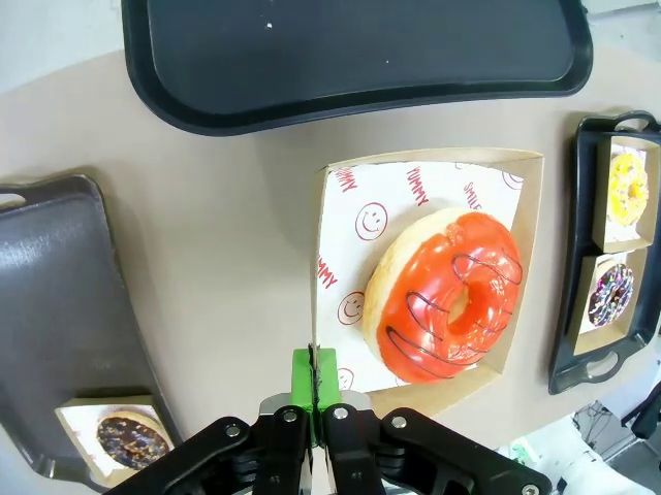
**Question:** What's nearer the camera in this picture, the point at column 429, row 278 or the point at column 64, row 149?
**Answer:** point at column 429, row 278

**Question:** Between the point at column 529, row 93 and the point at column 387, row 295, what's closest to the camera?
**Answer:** point at column 387, row 295

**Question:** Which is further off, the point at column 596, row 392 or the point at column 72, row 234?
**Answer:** point at column 596, row 392

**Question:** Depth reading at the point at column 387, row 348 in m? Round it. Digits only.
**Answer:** 0.16

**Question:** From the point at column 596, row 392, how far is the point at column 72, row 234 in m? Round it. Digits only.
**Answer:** 0.82

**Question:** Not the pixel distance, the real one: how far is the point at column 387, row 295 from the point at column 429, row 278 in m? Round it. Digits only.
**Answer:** 0.02

